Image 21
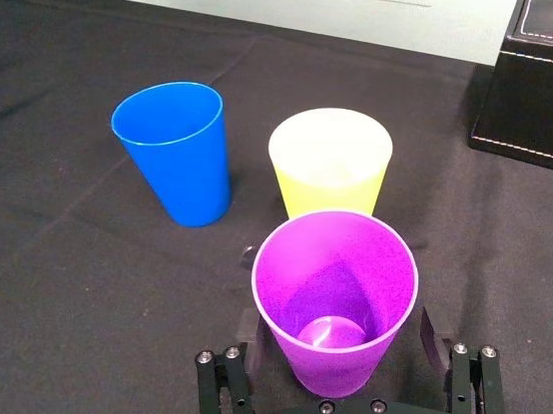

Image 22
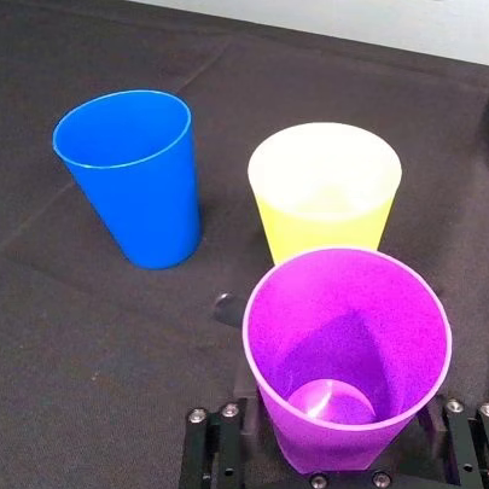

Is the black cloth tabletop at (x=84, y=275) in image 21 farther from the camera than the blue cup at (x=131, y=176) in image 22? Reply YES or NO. YES
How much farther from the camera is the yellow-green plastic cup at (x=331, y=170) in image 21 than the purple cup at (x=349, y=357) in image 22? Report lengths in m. 0.056 meters
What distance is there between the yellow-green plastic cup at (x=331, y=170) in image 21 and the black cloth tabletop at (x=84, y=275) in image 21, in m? About 0.171 meters
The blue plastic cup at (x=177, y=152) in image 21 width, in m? About 0.059 meters
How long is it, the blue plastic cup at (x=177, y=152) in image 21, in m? About 0.092 meters
